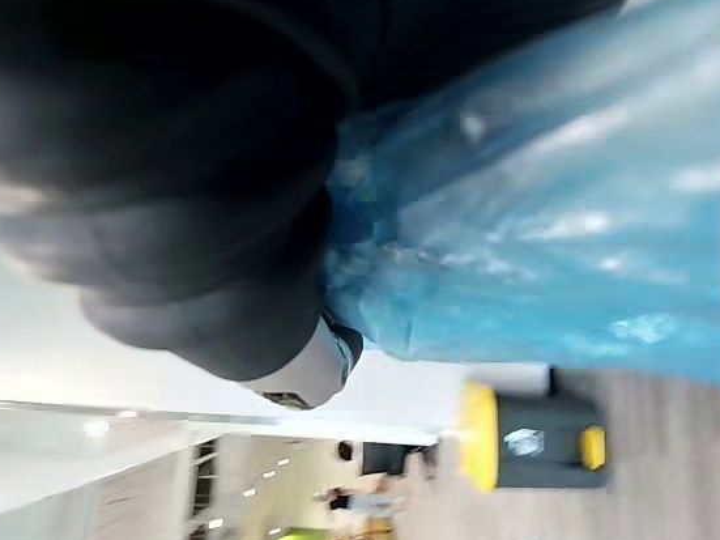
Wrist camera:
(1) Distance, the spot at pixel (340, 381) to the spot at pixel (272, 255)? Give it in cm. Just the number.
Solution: 7.1
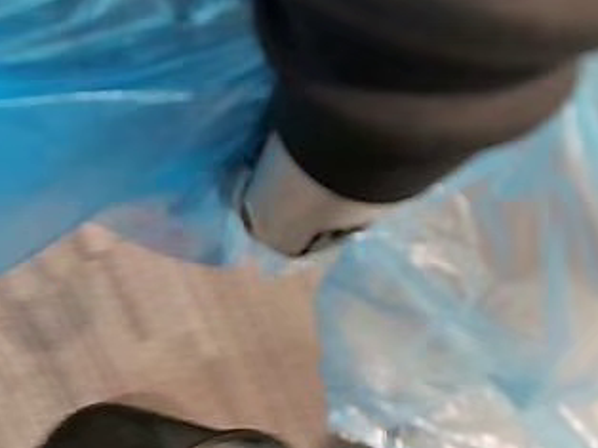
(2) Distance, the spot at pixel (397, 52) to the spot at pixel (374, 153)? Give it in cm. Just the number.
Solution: 1.8
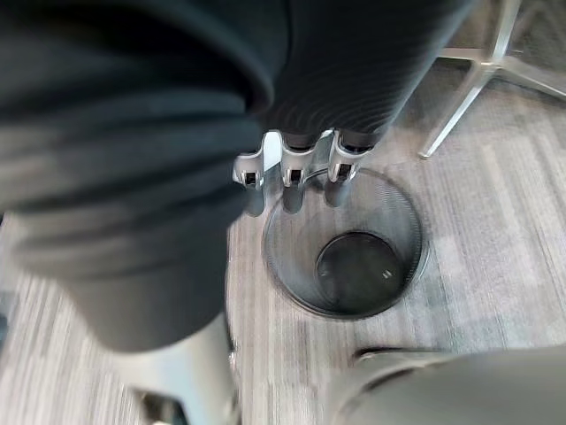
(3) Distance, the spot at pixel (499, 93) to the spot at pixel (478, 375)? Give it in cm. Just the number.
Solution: 65.0
